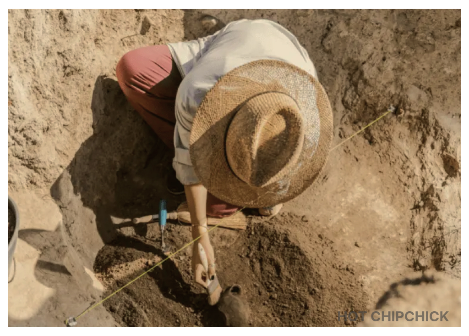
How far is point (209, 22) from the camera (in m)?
2.92
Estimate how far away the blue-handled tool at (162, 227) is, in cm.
259.8
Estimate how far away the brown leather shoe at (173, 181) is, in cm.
287.1
